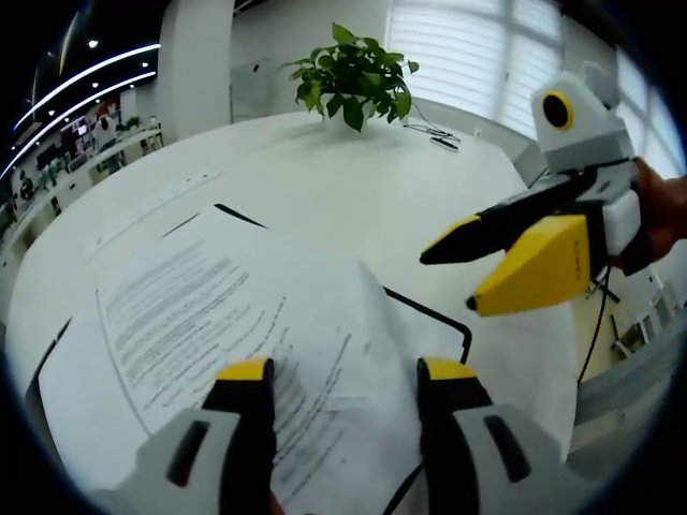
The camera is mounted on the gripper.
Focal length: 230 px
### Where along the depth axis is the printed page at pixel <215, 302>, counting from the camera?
14.6 cm

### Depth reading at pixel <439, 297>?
17.8 cm

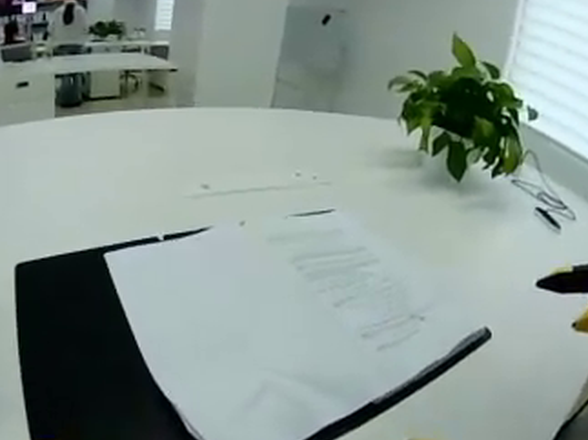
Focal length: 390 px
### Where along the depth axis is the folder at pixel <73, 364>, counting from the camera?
26.8 cm

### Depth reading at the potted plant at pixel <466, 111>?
89.7 cm

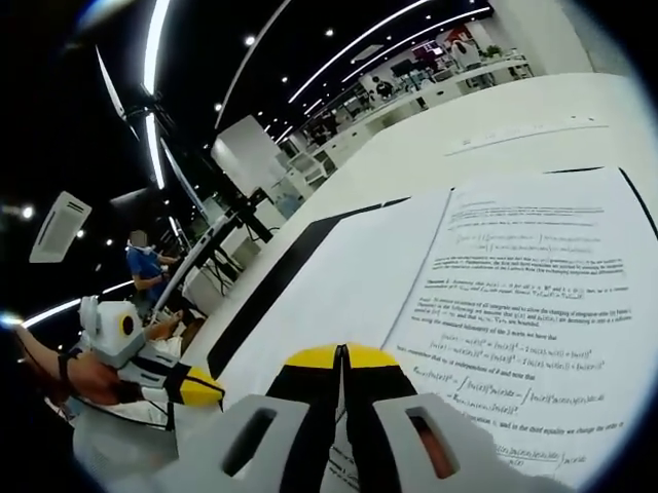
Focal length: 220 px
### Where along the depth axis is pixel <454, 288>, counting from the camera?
11.8 cm

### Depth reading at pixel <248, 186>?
422.4 cm

